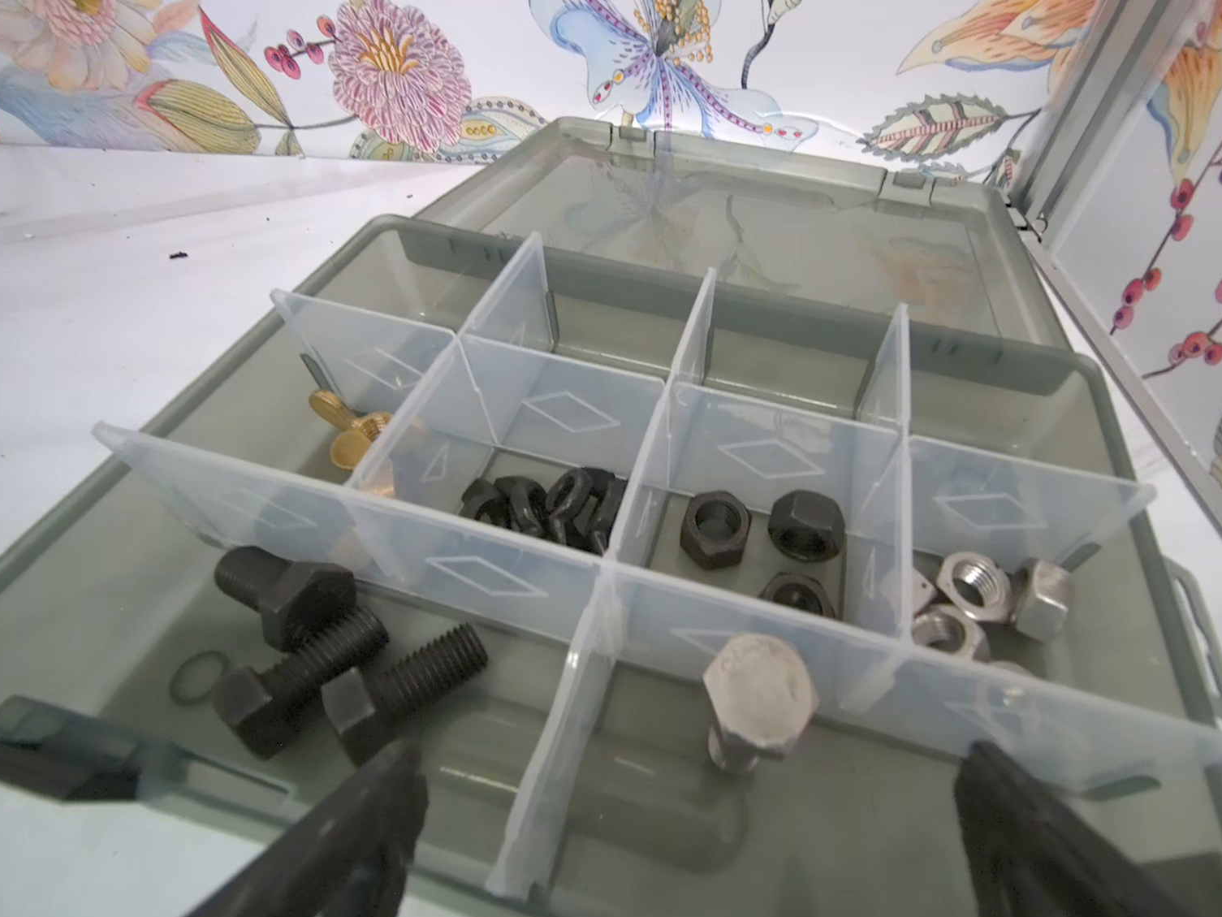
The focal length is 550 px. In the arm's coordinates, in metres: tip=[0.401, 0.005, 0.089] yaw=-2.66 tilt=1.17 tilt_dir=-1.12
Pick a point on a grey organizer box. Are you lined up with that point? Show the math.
Grey organizer box: at (539, 360)
Spot straight below the gripper: (676, 848)
Offset right in the image ≈ -0.049 m
Offset up in the image ≈ 0.117 m
Image right, in the arm's axes = (cos(yaw), sin(yaw)) = (cos(-2.66), sin(-2.66)) = (-0.886, -0.463)
Image up, in the arm's axes = (-sin(yaw), cos(yaw)) = (0.463, -0.886)
Move = offset right × image right + offset up × image up = -0.049 × (-0.886, -0.463) + 0.117 × (0.463, -0.886) = (0.098, -0.081) m
Target = tip + move = (0.401, 0.005) + (0.098, -0.081) = (0.499, -0.076) m
Distance to move = √(0.098² + (-0.081)²) = 0.127 m
Lined up (within 0.02 m)? 0.127 ≥ 0.02, so no
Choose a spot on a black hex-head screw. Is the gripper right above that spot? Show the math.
Black hex-head screw: at (366, 705)
Spot straight below the gripper: (676, 848)
Offset right in the image ≈ -0.083 m
Offset up in the image ≈ 0.027 m
Image right, in the arm's axes = (cos(yaw), sin(yaw)) = (cos(-2.66), sin(-2.66)) = (-0.886, -0.463)
Image up, in the arm's axes = (-sin(yaw), cos(yaw)) = (0.463, -0.886)
Move = offset right × image right + offset up × image up = -0.083 × (-0.886, -0.463) + 0.027 × (0.463, -0.886) = (0.086, 0.015) m
Target = tip + move = (0.401, 0.005) + (0.086, 0.015) = (0.487, 0.020) m
Distance to move = √(0.086² + 0.015²) = 0.087 m
Lined up (within 0.02 m)? 0.087 ≥ 0.02, so no
